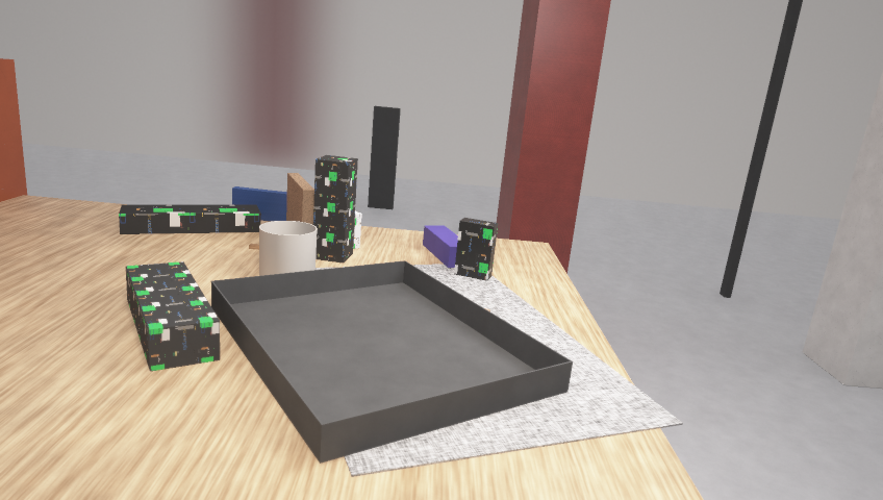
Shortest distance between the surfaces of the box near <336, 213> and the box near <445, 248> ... 15.2 cm
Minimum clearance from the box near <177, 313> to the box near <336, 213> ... 25.4 cm
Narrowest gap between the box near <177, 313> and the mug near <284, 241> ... 12.4 cm
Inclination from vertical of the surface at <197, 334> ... 0°
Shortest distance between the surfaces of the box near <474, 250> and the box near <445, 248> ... 1.3 cm
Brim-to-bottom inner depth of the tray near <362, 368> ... 3.7 cm
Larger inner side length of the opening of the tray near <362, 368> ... 37.6 cm
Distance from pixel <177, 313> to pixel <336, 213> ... 40.2 cm
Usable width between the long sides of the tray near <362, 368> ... 29.9 cm
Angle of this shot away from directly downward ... 74°
